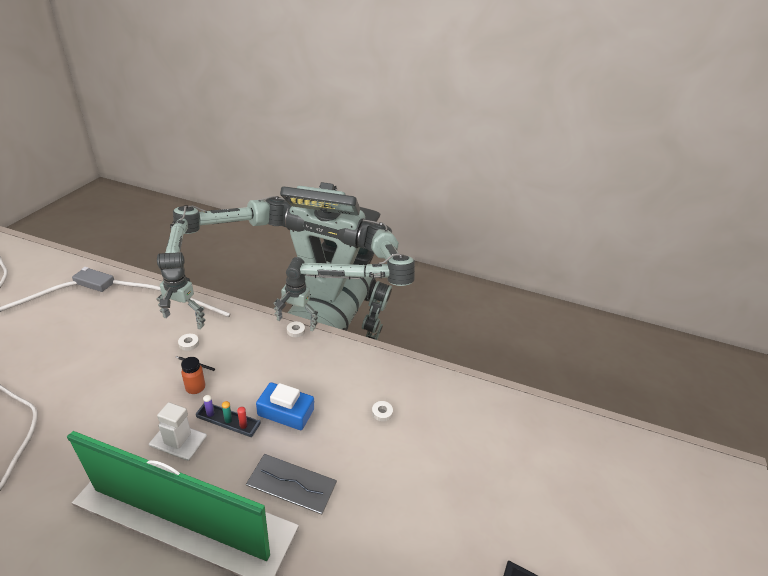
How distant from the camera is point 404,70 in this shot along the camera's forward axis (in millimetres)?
2758

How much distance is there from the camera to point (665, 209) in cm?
274.1

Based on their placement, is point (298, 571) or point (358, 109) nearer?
point (298, 571)

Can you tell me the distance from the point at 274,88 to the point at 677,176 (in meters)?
2.35

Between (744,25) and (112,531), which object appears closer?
(112,531)

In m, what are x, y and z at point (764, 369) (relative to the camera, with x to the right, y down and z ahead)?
(2.242, 0.480, 2.936)

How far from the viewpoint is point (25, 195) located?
11.210 feet

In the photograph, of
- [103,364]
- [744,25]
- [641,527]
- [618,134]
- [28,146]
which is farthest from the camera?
[28,146]

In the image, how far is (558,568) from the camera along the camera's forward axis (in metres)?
1.22

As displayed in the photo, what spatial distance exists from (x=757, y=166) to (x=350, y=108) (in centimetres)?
217.2

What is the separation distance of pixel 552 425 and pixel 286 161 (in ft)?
8.18

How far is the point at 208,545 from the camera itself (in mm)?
1174

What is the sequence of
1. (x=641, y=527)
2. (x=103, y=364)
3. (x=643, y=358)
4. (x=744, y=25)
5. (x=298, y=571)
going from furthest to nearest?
(x=643, y=358) → (x=744, y=25) → (x=103, y=364) → (x=641, y=527) → (x=298, y=571)

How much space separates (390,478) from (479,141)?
2082 millimetres

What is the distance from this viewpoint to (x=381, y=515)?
1286 mm

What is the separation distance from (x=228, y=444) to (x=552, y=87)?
2290 millimetres

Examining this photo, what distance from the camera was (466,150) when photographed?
2.91 m

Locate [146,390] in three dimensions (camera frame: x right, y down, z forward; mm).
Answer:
(-726, 313, 1523)

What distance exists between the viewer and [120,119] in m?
3.59

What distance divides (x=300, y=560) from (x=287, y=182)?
268.4 centimetres

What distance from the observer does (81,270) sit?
6.167 feet

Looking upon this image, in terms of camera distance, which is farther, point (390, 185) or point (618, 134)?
point (390, 185)

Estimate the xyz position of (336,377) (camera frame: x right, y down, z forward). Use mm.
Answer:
(-155, 293, 1632)
